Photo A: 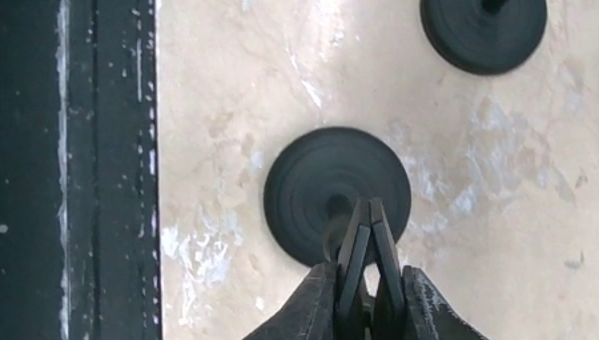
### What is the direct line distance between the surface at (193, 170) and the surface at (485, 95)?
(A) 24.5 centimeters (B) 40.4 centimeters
A

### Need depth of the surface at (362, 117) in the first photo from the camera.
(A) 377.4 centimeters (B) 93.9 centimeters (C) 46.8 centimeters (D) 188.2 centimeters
C

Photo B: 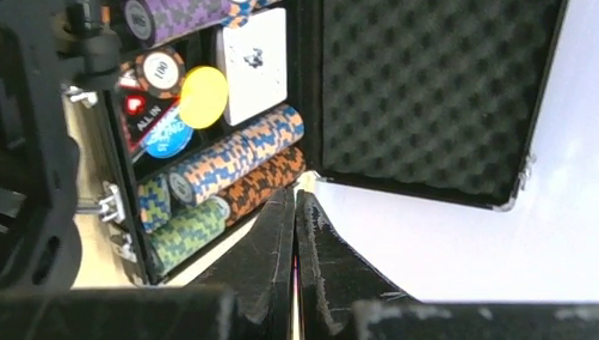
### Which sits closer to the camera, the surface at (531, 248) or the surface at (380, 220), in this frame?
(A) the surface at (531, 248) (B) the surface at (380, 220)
A

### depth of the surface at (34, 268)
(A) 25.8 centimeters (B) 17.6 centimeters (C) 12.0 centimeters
C

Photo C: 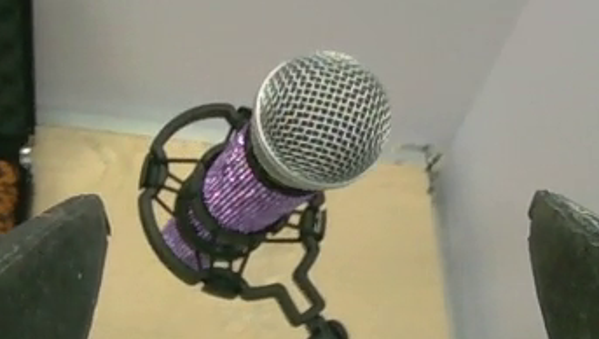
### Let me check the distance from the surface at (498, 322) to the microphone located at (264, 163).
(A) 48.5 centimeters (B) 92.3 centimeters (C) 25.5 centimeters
A

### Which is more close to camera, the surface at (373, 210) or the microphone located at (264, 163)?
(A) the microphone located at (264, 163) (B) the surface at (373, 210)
A

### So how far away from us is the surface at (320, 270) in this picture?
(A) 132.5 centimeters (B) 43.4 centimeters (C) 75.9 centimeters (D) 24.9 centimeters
C

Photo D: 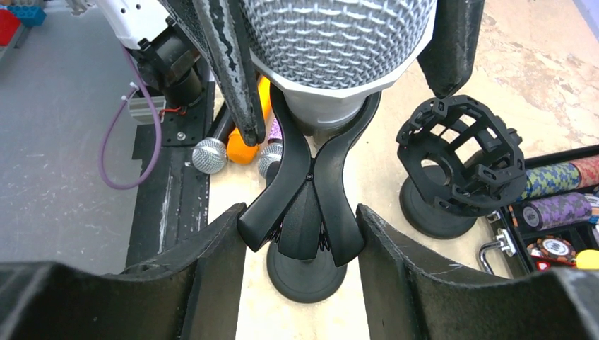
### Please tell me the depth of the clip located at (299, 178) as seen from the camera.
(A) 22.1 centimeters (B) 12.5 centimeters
B

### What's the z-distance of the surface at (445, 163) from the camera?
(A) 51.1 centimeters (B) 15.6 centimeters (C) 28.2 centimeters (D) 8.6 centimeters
C

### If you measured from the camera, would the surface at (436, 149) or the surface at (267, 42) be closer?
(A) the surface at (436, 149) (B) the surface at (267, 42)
B

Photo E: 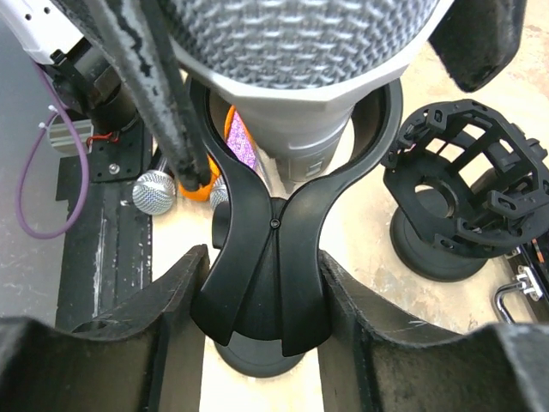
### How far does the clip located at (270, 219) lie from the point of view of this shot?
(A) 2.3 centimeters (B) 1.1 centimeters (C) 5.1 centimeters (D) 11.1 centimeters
D

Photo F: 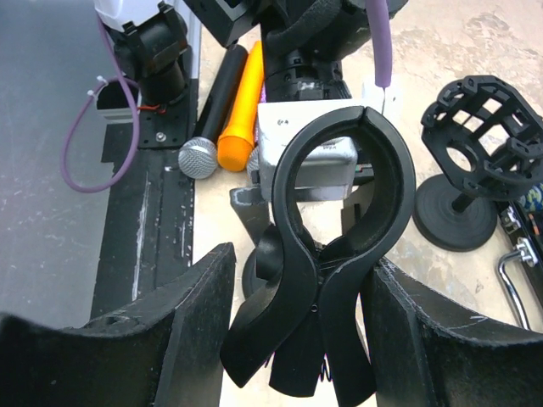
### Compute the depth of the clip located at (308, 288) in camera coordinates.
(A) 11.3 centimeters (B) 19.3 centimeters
A

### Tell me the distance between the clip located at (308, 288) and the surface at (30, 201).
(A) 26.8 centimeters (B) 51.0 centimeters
B

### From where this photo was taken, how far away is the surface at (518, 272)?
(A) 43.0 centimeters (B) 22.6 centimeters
A

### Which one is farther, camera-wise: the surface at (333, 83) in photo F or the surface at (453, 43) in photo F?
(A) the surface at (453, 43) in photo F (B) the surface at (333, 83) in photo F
A

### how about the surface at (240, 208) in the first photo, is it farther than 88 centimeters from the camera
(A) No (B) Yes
A

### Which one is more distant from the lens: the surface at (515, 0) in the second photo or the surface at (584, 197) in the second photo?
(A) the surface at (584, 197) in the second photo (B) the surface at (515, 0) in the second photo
A

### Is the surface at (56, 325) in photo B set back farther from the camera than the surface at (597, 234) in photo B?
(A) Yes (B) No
B

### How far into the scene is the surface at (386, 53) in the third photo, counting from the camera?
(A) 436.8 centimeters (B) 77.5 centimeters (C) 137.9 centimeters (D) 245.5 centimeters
B

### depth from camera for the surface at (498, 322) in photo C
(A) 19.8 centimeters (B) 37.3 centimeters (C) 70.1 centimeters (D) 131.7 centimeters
C

